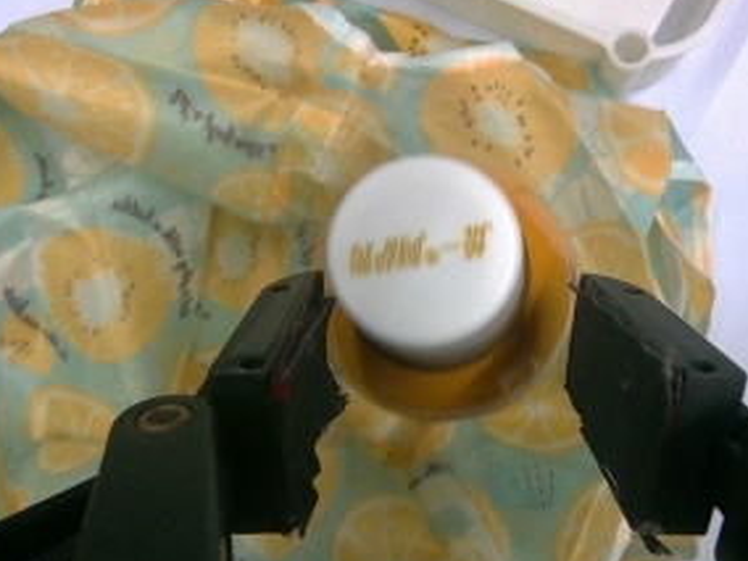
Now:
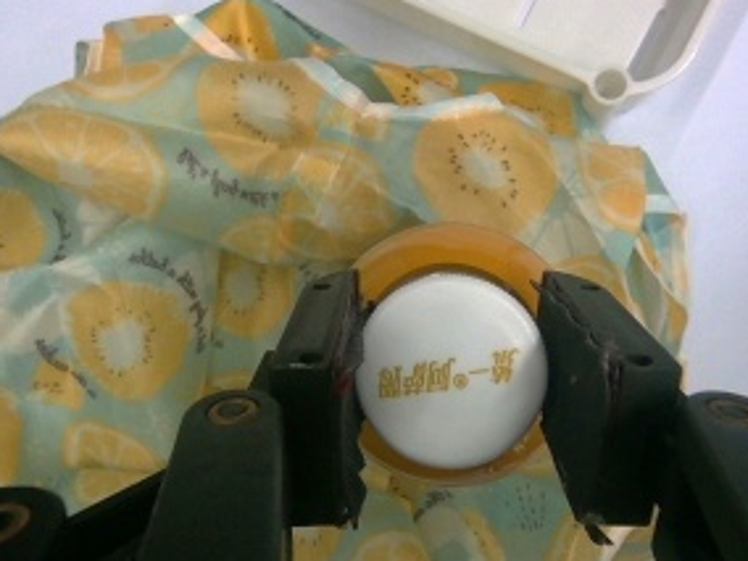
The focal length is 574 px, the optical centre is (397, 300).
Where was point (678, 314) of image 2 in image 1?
[703, 293]
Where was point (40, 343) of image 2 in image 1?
[10, 293]
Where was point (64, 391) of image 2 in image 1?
[33, 351]
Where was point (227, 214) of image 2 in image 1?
[220, 163]
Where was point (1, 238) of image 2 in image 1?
out of view
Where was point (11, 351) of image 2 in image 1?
out of view
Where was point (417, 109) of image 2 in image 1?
[428, 58]
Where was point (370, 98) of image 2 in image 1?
[377, 46]
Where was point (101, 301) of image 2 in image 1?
[78, 249]
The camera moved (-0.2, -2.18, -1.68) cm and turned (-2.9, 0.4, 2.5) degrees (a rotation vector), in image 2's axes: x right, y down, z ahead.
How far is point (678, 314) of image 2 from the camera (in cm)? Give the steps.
Same point in image 1: (703, 293)
Lens distortion: small
Corrected for the turn = (703, 293) rotated by (2.9, -0.4, -2.5) degrees = (697, 251)
Disparity in y = 251 − 314 = -63 px
Pixels from centre = 251 − 300 = -49 px
Depth = (focal length × move down − pixels from centre × move ahead) / disparity = (574 × (-2.18) − (-49) × (-1.68)) / (-63) = (-1251.32 − 82.32) / (-63) = -1333.64 / (-63) = 21.2 cm
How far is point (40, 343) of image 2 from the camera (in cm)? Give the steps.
Same point in image 1: (10, 293)
Lens distortion: small
Corrected for the turn = (10, 293) rotated by (2.9, -0.4, -2.5) degrees = (3, 281)
Disparity in y = 281 − 343 = -62 px
Pixels from centre = 281 − 300 = -19 px
Depth = (focal length × move down − pixels from centre × move ahead) / disparity = (574 × (-2.18) − (-19) × (-1.68)) / (-62) = (-1251.32 − 31.92) / (-62) = -1283.24 / (-62) = 20.7 cm
